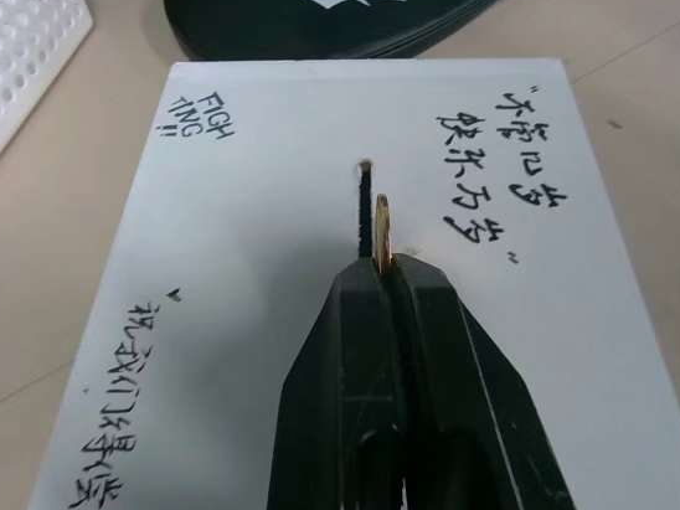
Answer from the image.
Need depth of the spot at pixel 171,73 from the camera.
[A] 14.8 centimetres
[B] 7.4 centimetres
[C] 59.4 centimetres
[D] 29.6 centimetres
A
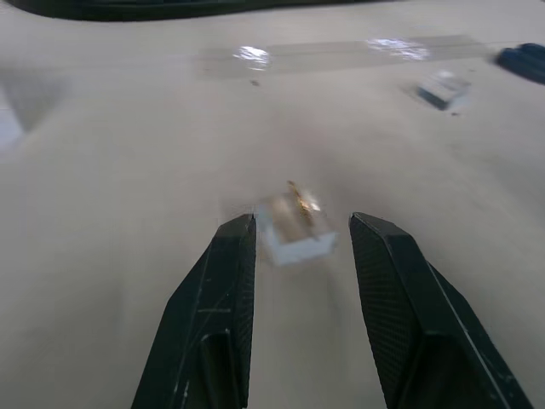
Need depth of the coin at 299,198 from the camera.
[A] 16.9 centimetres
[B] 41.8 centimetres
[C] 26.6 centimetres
A
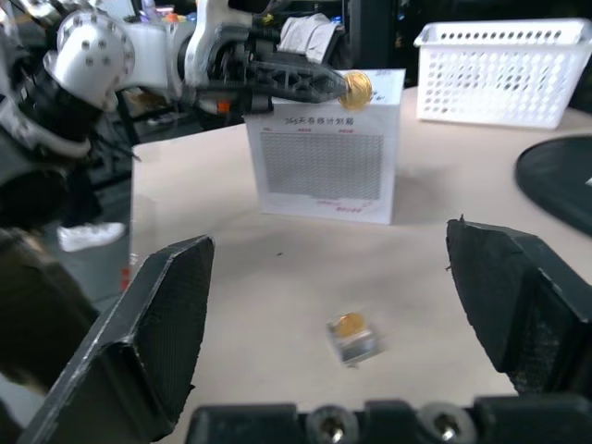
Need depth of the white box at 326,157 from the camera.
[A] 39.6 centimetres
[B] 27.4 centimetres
A
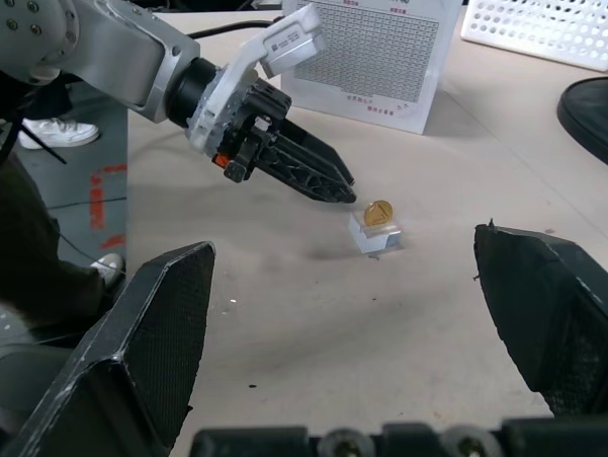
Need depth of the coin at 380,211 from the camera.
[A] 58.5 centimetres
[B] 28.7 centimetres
B
